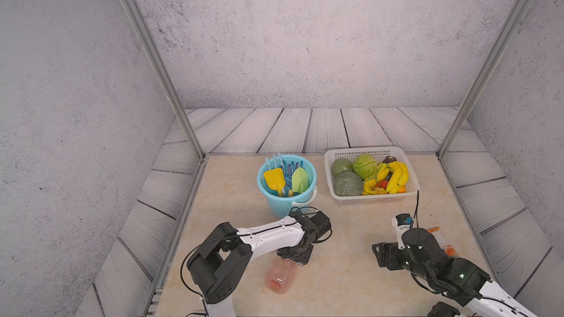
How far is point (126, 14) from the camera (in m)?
0.78
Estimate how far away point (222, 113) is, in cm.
110.5
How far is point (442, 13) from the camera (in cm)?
81.5
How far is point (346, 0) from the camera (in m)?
0.79
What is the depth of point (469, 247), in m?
0.93
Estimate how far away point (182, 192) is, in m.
1.10
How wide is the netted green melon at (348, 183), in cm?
11.0
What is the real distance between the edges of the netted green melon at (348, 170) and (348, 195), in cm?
9.7
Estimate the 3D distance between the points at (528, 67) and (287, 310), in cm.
105.4
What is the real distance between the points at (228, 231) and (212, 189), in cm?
66.9
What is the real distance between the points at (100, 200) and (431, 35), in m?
1.12
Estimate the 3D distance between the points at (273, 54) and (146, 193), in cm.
65.1
